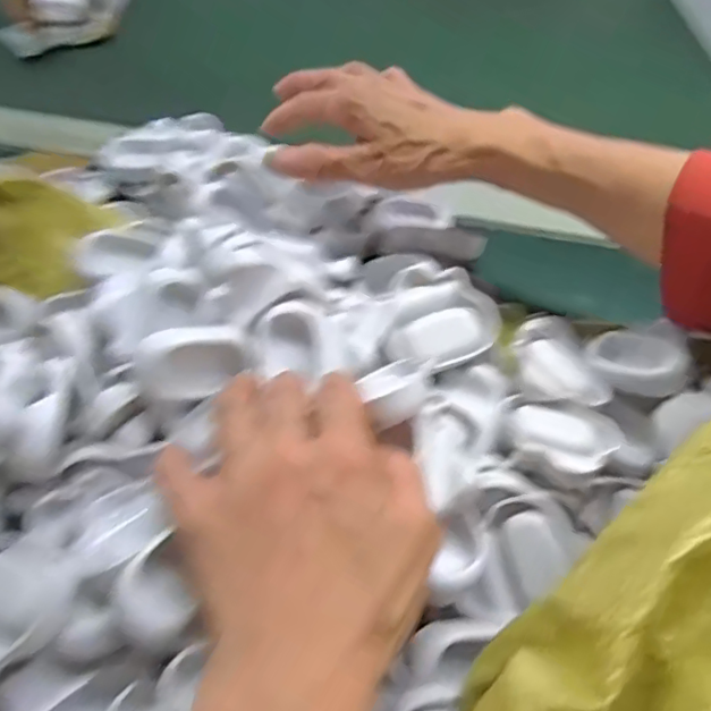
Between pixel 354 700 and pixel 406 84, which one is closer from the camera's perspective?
pixel 354 700

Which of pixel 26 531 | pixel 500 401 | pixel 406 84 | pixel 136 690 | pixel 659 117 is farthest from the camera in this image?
pixel 659 117

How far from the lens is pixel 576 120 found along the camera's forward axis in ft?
2.232

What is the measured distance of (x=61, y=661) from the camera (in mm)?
275

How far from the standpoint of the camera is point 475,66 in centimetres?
68.7

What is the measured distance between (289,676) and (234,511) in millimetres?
63

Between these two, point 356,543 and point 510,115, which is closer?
point 356,543

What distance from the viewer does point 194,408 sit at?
353 mm

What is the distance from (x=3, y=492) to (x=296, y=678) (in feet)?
0.666

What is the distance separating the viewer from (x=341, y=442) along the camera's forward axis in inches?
10.39

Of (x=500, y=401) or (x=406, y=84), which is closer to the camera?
(x=500, y=401)

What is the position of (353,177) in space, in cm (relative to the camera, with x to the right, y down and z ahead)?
(0.0, -10.8, 39.5)

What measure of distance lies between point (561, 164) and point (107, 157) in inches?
14.64

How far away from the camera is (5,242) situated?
449mm

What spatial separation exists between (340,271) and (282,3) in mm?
460

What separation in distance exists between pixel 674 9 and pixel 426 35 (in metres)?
0.248

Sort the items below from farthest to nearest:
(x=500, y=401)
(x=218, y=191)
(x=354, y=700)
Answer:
(x=218, y=191)
(x=500, y=401)
(x=354, y=700)

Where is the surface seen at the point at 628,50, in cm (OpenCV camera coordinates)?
(27.0, -30.1, 61.6)

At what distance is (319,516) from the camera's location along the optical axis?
23.8 cm

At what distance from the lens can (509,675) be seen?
202mm

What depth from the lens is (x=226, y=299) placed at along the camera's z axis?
365 millimetres

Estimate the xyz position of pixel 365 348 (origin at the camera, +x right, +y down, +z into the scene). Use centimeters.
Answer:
(0.7, -0.4, 36.4)
